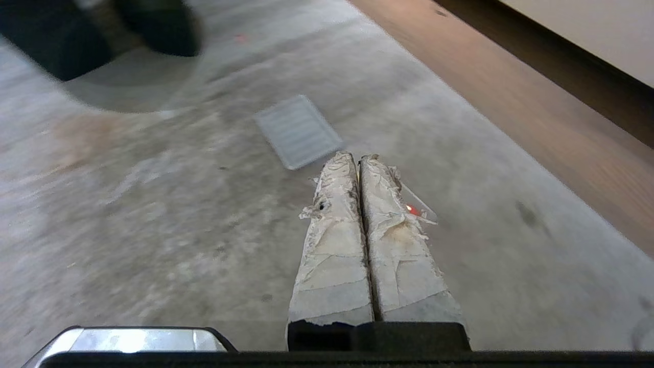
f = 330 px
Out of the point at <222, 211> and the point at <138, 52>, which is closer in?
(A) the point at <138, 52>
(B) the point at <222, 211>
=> B
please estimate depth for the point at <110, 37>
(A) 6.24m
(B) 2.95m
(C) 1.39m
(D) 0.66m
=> C
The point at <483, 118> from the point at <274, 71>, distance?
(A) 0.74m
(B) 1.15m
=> A
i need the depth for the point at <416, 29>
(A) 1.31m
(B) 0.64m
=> A
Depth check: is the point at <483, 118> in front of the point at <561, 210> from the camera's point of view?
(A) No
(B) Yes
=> A
